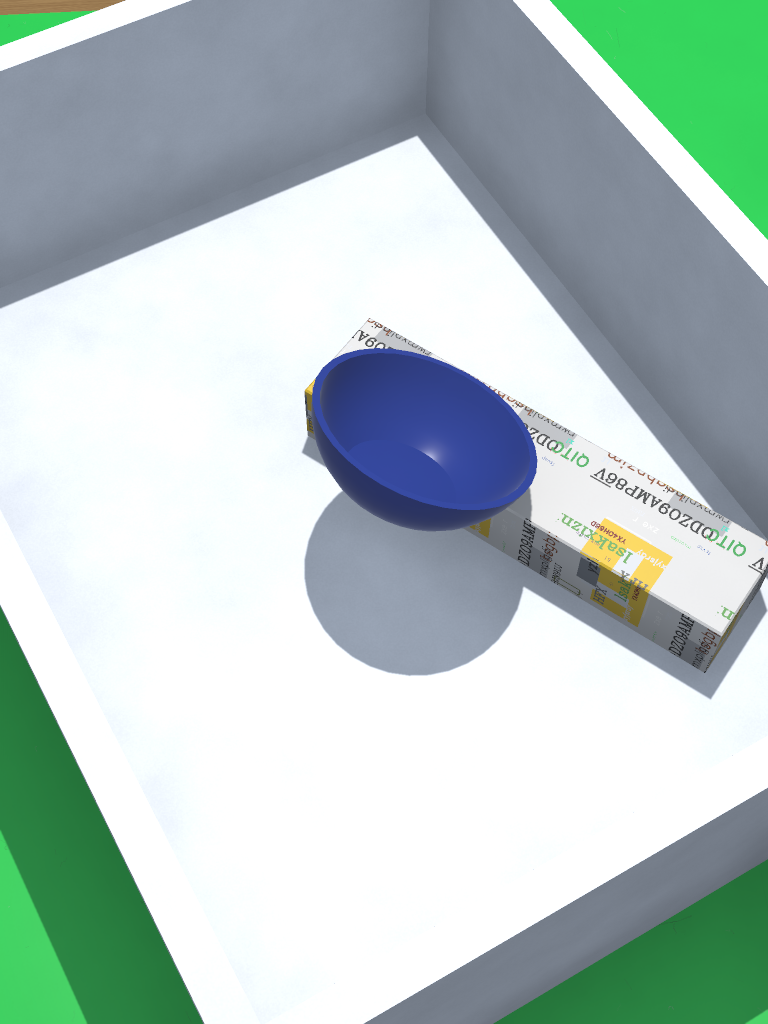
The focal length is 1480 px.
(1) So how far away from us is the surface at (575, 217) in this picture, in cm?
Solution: 64.0 centimetres
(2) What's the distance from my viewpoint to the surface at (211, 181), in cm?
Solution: 69.5 centimetres
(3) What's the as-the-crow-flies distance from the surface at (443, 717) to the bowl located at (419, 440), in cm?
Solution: 11.0 centimetres
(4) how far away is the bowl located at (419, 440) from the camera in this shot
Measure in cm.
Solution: 59.0 centimetres
